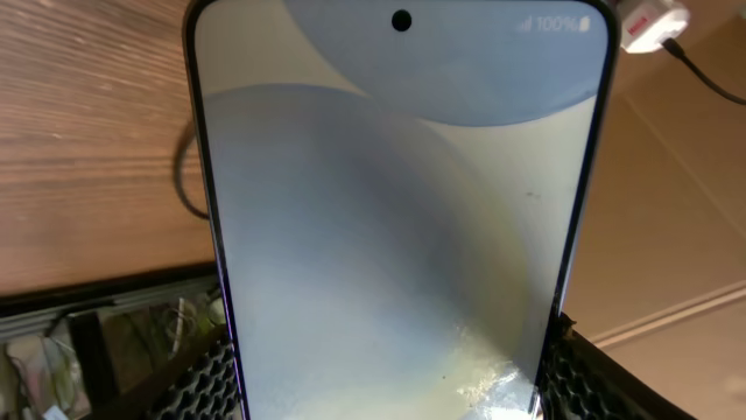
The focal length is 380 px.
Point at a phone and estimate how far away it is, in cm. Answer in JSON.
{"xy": [398, 116], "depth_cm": 7.1}
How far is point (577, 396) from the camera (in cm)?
7.6
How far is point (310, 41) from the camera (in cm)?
6.7
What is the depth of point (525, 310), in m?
0.09
